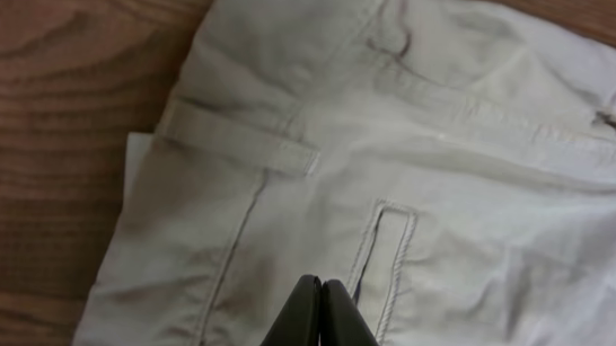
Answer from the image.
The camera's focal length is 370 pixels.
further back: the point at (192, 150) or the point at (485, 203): The point at (485, 203)
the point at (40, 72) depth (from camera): 15.1 cm
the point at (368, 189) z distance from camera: 16.9 cm
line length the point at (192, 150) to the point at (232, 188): 2.3 cm
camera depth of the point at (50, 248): 16.1 cm
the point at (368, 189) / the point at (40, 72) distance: 14.6 cm
